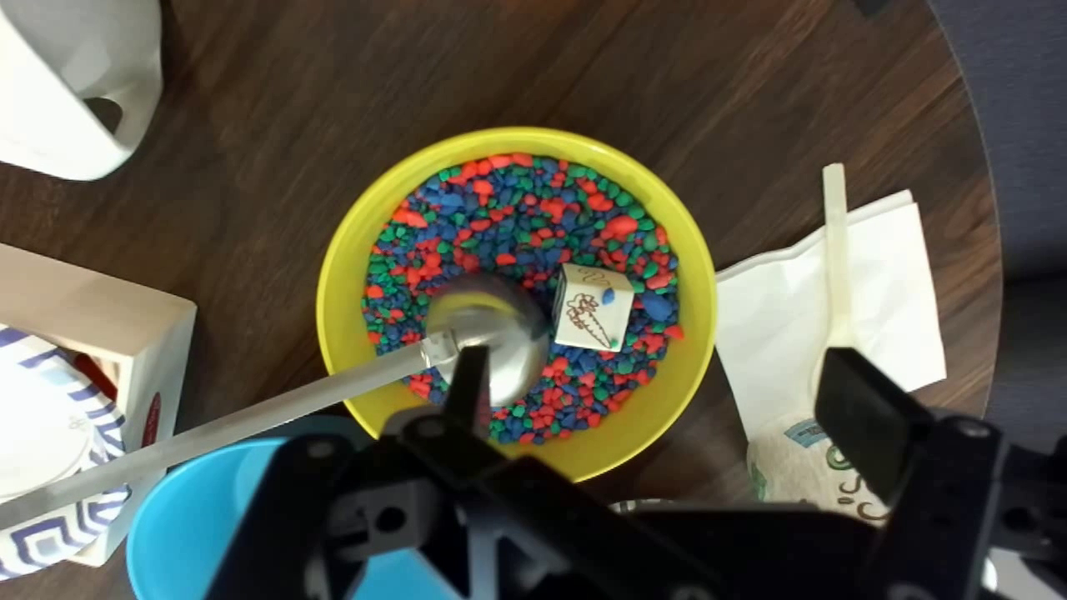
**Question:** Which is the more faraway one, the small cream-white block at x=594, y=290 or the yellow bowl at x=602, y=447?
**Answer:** The yellow bowl

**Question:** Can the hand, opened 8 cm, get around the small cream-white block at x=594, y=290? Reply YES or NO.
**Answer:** YES

